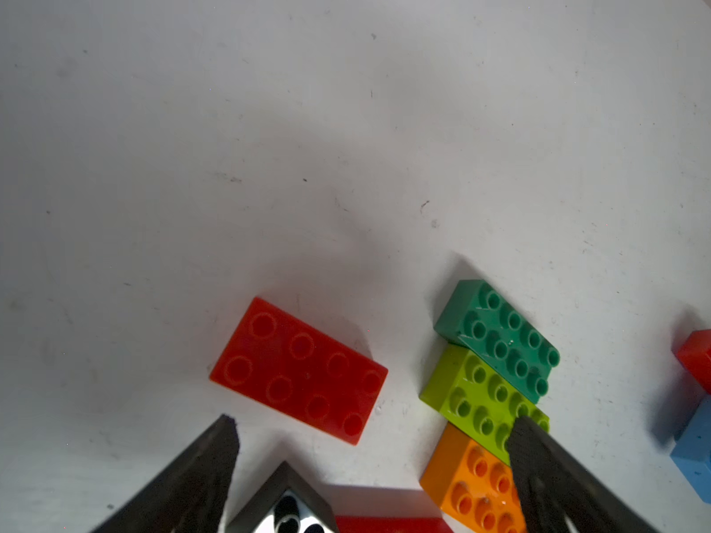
### Relative to my fingertips, how far to the side is the lime brick located at (475, 398)?
right by 0.050 m

### Does the robot need to move its hand up or down, as its camera sees things, to point at the orange brick located at (466, 480)?
down

### How far left or right of the fingertips is the orange brick located at (466, 480)?
right by 0.044 m

